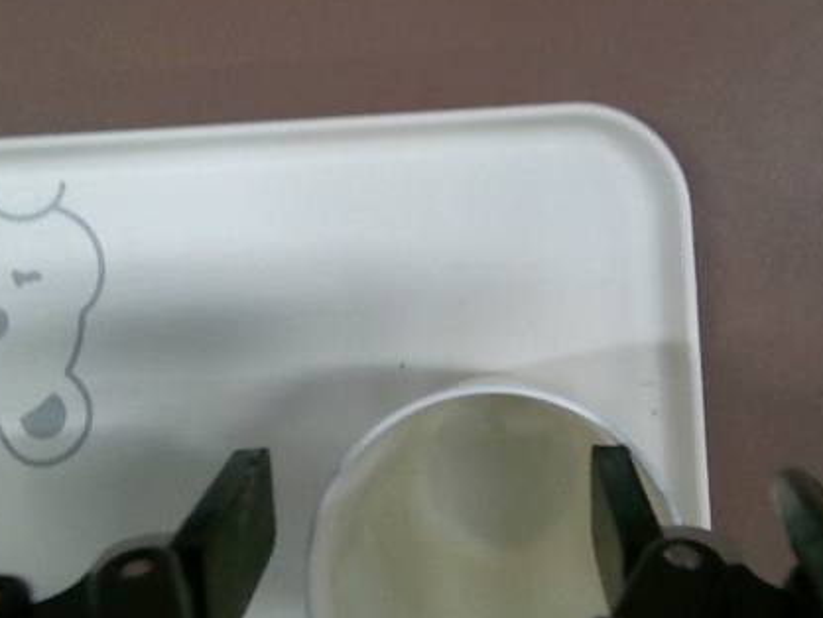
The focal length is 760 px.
**Question:** In the wrist cam, what up/down offset separates the end effector's pointing axis from the tray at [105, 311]?
**Answer:** 0.015 m up

**Question:** lateral/vertical alignment correction for the white cup
A: 0.003 m to the right; 0.048 m down
B: 0.003 m to the right; 0.048 m up
**Answer:** A

**Question:** Distance from the jaw tips to the white cup along the approach axis?
A: 0.050 m
B: 0.026 m
C: 0.192 m
D: 0.098 m
**Answer:** A

**Question:** Tell me how much farther the gripper must advance to line up with the tray.
A: 0.079 m
B: 0.135 m
**Answer:** A

**Question:** How much lateral travel brings the tool tip in line with the tray?
A: 0.107 m to the left
B: 0.107 m to the right
**Answer:** A

